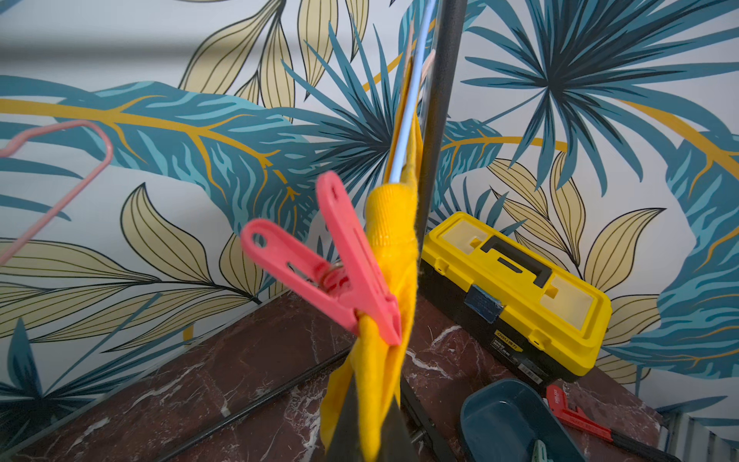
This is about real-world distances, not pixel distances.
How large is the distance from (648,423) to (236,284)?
0.873 meters

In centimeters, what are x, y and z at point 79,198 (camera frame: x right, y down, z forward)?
(-38.3, -3.9, 34.0)

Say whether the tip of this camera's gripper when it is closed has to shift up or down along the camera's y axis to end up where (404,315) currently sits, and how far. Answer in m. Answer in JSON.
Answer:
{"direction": "up", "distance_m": 0.021}

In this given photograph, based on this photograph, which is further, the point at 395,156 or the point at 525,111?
the point at 525,111

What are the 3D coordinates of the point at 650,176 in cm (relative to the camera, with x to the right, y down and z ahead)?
(46.0, -8.3, 42.1)

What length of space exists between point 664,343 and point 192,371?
0.915m

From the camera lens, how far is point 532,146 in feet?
1.772

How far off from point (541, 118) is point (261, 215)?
1.939 ft

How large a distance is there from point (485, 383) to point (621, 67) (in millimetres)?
570

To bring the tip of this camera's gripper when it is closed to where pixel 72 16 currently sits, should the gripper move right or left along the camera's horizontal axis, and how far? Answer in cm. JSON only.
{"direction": "left", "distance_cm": 31.1}

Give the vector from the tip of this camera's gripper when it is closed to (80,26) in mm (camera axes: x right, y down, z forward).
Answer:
(-310, -255, 182)

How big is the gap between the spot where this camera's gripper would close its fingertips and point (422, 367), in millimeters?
517

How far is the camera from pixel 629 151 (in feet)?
1.410

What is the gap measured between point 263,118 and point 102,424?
56.9 cm

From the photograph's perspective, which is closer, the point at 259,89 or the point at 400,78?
the point at 259,89

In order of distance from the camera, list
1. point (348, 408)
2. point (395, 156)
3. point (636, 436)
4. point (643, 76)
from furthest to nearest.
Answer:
point (636, 436)
point (643, 76)
point (395, 156)
point (348, 408)

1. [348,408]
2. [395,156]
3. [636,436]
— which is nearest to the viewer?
[348,408]

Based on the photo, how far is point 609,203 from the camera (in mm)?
475

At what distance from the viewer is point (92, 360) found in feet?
1.476

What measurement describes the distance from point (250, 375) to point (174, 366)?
0.511 feet

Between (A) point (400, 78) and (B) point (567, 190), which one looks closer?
(B) point (567, 190)

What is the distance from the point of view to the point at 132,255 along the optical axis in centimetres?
41.3

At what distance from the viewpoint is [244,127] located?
43.3cm

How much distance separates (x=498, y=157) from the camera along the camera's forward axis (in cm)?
60.6

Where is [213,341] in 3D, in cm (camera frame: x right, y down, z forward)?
(-33.7, 22.6, 56.0)

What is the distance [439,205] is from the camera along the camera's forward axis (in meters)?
0.801

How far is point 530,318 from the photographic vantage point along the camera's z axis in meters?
0.460
